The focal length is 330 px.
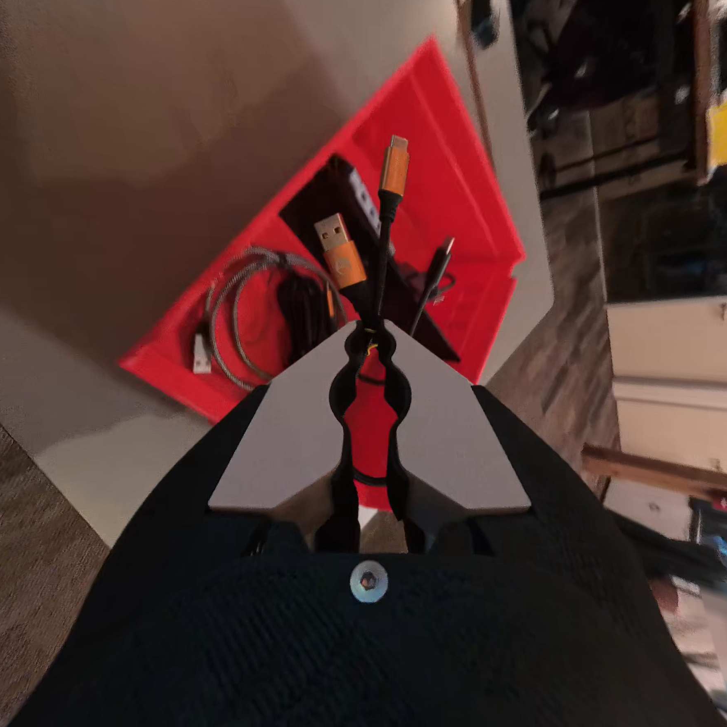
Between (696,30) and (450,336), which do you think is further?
(696,30)

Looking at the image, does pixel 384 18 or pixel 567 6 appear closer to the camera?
pixel 384 18

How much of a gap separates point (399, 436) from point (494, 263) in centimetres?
33.2

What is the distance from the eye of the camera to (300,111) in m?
0.28

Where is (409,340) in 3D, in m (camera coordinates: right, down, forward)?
(0.017, -0.009, 0.117)

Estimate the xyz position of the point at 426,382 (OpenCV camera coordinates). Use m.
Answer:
(0.019, 0.005, 0.097)

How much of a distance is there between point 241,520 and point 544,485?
61 mm

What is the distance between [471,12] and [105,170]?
0.53 meters

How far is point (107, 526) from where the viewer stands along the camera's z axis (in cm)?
20.6

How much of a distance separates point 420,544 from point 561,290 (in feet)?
9.67

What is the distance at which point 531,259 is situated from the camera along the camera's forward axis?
0.60 metres

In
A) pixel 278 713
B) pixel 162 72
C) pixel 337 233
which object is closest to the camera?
pixel 278 713

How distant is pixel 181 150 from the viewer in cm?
21.9

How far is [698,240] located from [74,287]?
167.14 inches

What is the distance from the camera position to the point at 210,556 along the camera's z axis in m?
0.06

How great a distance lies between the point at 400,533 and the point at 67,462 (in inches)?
57.26

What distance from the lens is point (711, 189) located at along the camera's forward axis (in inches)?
102.96

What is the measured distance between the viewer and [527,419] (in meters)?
2.29

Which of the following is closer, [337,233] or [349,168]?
[337,233]

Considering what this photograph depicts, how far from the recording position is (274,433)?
0.08 metres

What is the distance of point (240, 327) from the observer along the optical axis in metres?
0.25

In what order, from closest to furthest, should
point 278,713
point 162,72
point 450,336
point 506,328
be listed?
point 278,713 < point 162,72 < point 450,336 < point 506,328

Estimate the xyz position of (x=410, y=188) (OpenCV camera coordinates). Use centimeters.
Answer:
(4.9, -17.9, 33.0)
